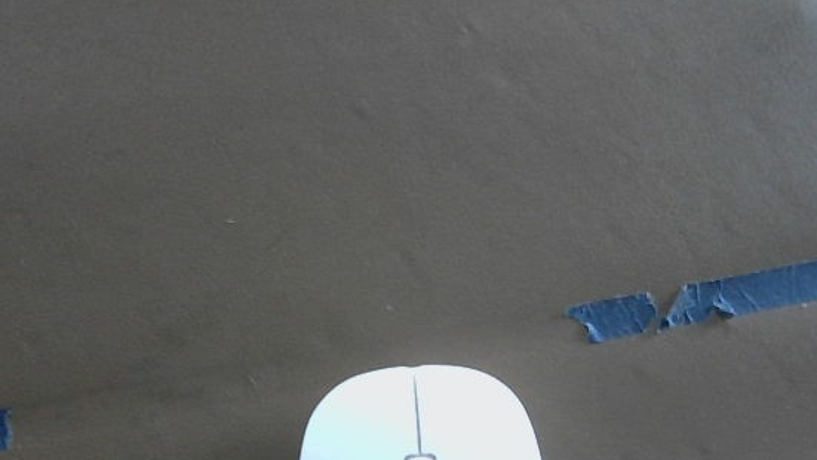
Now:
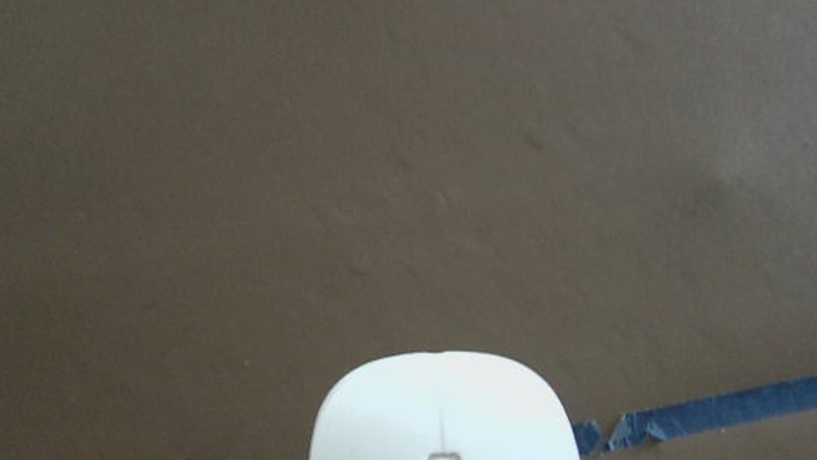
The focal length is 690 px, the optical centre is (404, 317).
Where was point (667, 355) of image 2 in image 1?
[737, 215]
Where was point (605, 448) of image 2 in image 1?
[663, 325]
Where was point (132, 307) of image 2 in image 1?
[97, 151]
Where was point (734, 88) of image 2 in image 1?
out of view
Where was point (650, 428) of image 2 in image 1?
[716, 301]
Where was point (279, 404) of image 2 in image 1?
[270, 267]
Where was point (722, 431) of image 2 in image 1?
[804, 307]
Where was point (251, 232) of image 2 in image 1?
[238, 64]
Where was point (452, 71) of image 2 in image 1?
out of view
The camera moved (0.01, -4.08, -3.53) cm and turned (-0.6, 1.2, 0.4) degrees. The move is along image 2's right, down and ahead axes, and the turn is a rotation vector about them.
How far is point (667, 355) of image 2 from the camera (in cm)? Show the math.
In image 1: (737, 215)
Lens distortion: small
Corrected for the turn = (737, 215) rotated by (0.6, -1.2, -0.4) degrees = (719, 206)
Disparity in y = 206 - 355 = -149 px
Pixels from centre = 206 - 317 = -111 px
Depth = (focal length · move down - pixels from centre · move ahead) / disparity = (690 · (-4.08) - (-111) · (-3.53)) / (-149) = (-2815.2 - 391.83) / (-149) = -3207.03 / (-149) = 21.5 cm
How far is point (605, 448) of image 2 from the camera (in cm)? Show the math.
In image 1: (663, 325)
Lens distortion: small
Corrected for the turn = (663, 325) rotated by (0.6, -1.2, -0.4) degrees = (647, 316)
Disparity in y = 316 - 448 = -132 px
Pixels from centre = 316 - 317 = -1 px
Depth = (focal length · move down - pixels from centre · move ahead) / disparity = (690 · (-4.08) - (-1) · (-3.53)) / (-132) = (-2815.2 - 3.53) / (-132) = -2818.73 / (-132) = 21.4 cm
